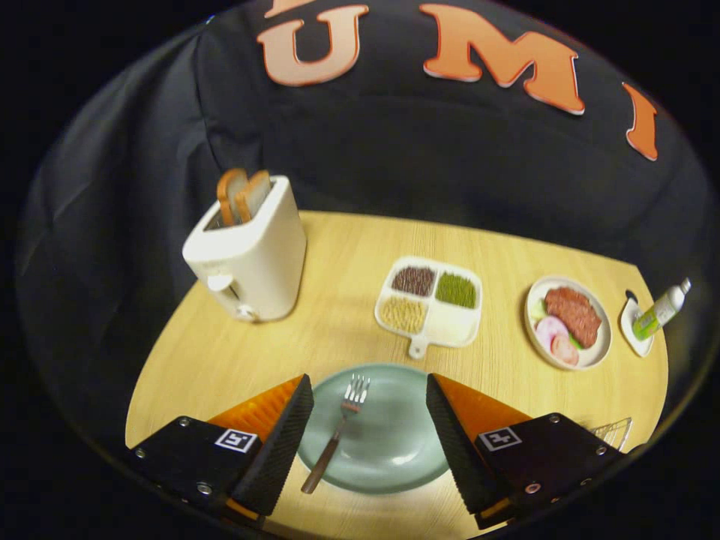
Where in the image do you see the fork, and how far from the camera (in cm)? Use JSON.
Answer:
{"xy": [337, 431], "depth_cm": 23.7}

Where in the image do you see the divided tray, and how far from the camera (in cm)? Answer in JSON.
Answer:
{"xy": [430, 304], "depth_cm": 37.5}

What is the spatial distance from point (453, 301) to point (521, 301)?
0.144 m

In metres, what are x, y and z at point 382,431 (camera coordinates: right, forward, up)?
(0.025, 0.236, -0.225)

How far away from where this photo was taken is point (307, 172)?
2.108 ft

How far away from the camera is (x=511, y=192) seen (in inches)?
18.61

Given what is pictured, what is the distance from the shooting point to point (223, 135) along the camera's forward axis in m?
0.546

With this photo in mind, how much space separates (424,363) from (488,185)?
465 mm

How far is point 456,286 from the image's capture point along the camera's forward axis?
40.5cm

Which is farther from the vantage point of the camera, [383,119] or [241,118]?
[241,118]

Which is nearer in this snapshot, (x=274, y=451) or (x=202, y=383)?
(x=274, y=451)

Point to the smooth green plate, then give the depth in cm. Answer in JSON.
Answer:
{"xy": [402, 451], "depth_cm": 21.2}

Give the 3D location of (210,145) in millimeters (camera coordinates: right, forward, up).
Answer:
(-455, 544, 436)

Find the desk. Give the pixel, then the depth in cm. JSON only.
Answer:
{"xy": [334, 314], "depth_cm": 39.3}

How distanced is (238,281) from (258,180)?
174mm

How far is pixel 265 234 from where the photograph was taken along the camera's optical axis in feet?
0.944

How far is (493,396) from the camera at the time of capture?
0.259 metres

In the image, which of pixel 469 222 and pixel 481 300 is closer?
pixel 481 300

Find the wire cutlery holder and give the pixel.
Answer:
(612, 432)

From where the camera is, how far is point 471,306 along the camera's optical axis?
0.369 m

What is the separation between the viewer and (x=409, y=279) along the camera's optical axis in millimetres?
427

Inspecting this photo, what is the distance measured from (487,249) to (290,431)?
54.1 centimetres
